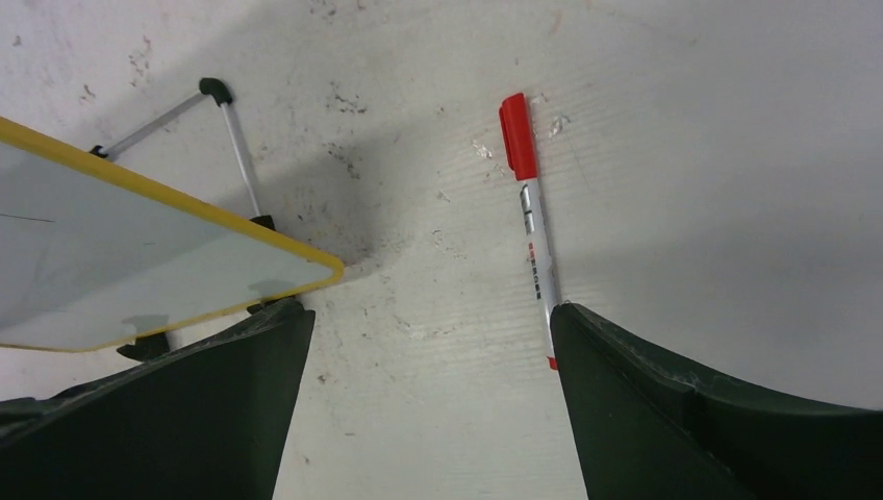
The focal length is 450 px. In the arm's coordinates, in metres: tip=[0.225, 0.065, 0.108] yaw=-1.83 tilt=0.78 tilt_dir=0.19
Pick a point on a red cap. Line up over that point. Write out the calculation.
Red cap: pixel (513, 108)
Going straight down, the gripper lands at: (509, 250)
Offset right in the image ≈ 0.001 m
Offset up in the image ≈ 0.073 m
Image right, in the arm's axes = (cos(yaw), sin(yaw)) = (cos(-1.83), sin(-1.83)) = (-0.256, -0.967)
Image up, in the arm's axes = (-sin(yaw), cos(yaw)) = (0.967, -0.256)
Move = offset right × image right + offset up × image up = 0.001 × (-0.256, -0.967) + 0.073 × (0.967, -0.256) = (0.070, -0.020) m
Target = tip + move = (0.225, 0.065) + (0.070, -0.020) = (0.295, 0.045) m
Length of the move = √(0.070² + (-0.020)²) = 0.073 m
Lined up before moving (within 0.02 m)? 0.073 ≥ 0.02, so no
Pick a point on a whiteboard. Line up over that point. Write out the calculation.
Whiteboard: pixel (130, 260)
Going straight down, the gripper lands at: (509, 250)
Offset right in the image ≈ -0.159 m
Offset up in the image ≈ 0.000 m
Image right, in the arm's axes = (cos(yaw), sin(yaw)) = (cos(-1.83), sin(-1.83)) = (-0.256, -0.967)
Image up, in the arm's axes = (-sin(yaw), cos(yaw)) = (0.967, -0.256)
Move = offset right × image right + offset up × image up = -0.159 × (-0.256, -0.967) + 0.000 × (0.967, -0.256) = (0.041, 0.154) m
Target = tip + move = (0.225, 0.065) + (0.041, 0.154) = (0.266, 0.219) m
Length of the move = √(0.041² + 0.154²) = 0.159 m
Lined up before moving (within 0.02 m)? 0.159 ≥ 0.02, so no
